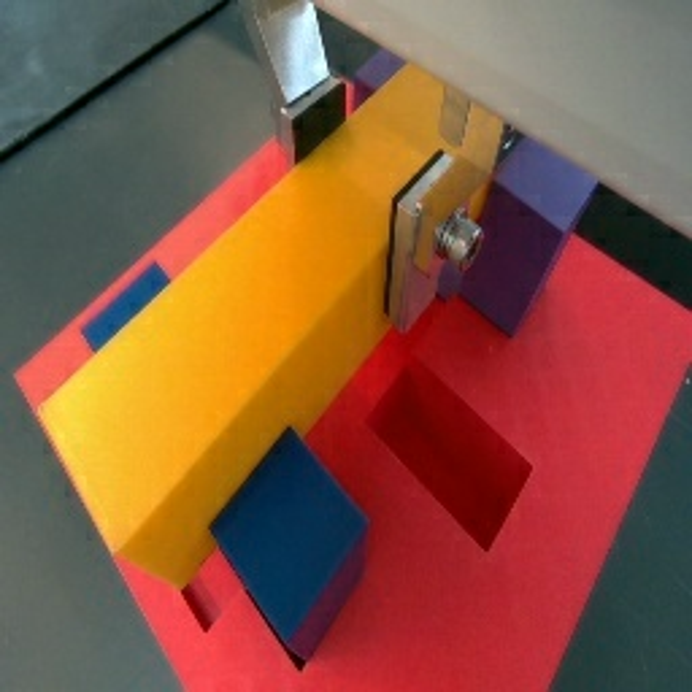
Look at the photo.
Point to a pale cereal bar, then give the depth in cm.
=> Pale cereal bar not visible.
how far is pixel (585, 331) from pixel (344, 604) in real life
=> Around 14.0 centimetres.
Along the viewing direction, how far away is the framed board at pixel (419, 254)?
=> Not in frame.
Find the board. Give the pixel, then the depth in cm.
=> (555, 609), 14.7 centimetres
